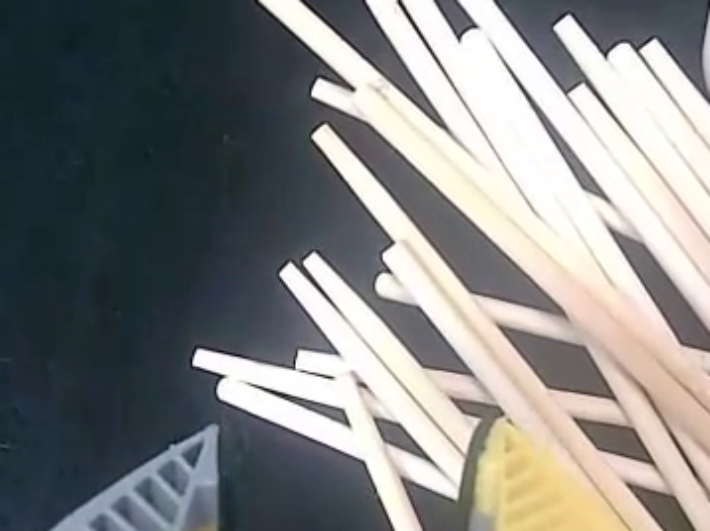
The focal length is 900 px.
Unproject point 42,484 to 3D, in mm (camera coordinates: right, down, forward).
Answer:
(-68, 47, 190)

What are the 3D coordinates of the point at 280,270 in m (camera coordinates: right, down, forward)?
(-0.016, 0.001, 0.196)

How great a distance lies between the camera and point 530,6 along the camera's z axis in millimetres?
203

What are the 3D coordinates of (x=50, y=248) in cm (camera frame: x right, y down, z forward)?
(-6.6, -0.4, 19.3)

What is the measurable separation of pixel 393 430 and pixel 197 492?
0.085m

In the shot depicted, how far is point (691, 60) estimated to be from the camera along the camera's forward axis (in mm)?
205

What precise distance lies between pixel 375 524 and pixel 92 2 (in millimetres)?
129

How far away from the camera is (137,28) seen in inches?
7.76

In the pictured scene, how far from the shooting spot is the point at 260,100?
0.198 meters

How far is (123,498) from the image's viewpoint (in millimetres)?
113

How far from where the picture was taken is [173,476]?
4.78 inches

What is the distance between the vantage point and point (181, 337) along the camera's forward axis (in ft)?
0.637

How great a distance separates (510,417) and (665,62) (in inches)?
3.26

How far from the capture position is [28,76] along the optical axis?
0.195 m

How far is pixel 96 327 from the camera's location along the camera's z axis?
7.60 inches

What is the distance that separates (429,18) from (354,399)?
84 mm

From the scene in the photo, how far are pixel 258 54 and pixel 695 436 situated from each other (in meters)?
0.123
